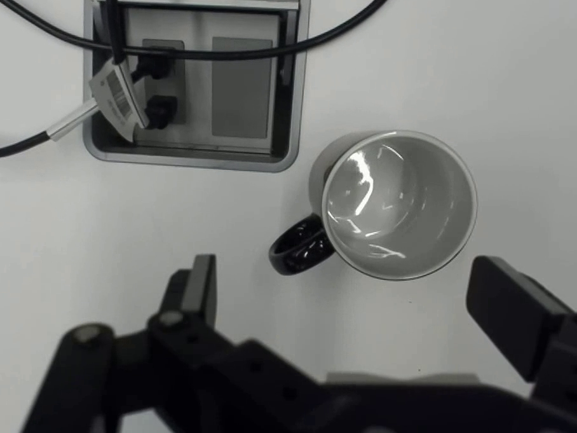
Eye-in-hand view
point 40,119 or point 107,394 nearer to camera
Answer in a sentence.
Answer: Point 107,394 is closest.
In this picture, how far from the camera is the cup at 400,204? Answer in a sentence.
Answer: It's roughly 34 centimeters from the lens.
does the recessed power box at 194,157 exceed 70 centimeters in distance from the camera
Answer: No.
Estimate the distance that separates point 271,28 and the recessed power box at 194,157. Answer in a sentence.
Answer: They're about 11 centimeters apart.
How far off is point 45,350 from whoever took this picture? Answer in a sentence.
Answer: It's about 37 centimeters away.
Tell me the distance from the viewpoint to point 391,339. Tell me briefly.
Answer: Estimated at 37 centimeters.
Depth to point 340,320, please. Tell me briefly.
Answer: Estimated at 37 centimeters.
